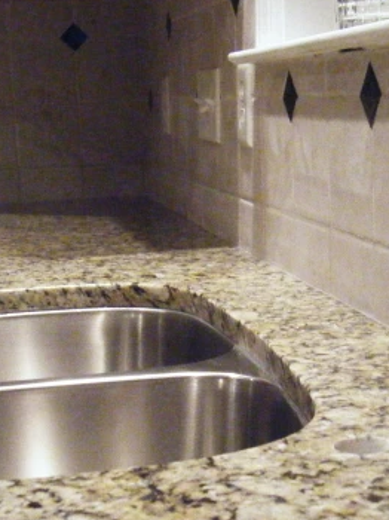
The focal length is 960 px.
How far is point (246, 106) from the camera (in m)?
1.55
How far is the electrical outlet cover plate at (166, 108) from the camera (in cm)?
226.8
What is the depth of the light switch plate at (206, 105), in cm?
182.3
